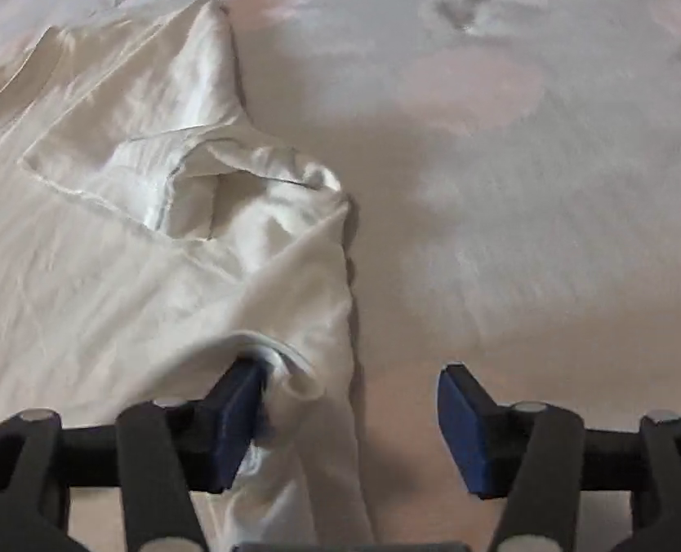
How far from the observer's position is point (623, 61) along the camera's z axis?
0.264 metres

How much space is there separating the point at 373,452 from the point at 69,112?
0.921ft

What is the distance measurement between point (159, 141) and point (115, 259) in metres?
0.057

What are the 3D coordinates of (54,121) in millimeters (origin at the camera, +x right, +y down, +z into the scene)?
(-176, -92, 336)

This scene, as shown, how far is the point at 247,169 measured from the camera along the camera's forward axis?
0.246 m

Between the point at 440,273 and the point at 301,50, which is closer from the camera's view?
the point at 440,273

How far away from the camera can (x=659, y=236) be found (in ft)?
0.655

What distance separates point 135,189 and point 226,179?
4.0 cm

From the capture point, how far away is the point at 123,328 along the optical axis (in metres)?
0.232

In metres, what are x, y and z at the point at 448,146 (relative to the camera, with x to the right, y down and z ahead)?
(0.046, -0.055, 0.255)

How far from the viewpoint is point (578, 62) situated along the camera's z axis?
0.271m

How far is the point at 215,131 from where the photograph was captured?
9.73 inches

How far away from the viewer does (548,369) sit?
18.1 centimetres

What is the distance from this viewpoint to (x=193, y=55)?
1.140 ft

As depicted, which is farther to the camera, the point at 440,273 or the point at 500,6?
the point at 500,6

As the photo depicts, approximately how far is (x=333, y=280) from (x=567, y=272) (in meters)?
0.082

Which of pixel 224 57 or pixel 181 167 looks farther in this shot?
pixel 224 57

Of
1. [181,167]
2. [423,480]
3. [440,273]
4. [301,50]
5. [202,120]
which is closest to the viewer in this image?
[423,480]

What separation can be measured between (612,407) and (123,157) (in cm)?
24.3

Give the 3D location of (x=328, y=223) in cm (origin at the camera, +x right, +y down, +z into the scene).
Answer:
(-0.4, -2.0, 22.9)

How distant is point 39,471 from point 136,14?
463mm

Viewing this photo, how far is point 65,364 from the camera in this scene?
0.747ft

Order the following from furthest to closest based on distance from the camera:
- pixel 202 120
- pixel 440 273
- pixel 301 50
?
pixel 301 50, pixel 202 120, pixel 440 273
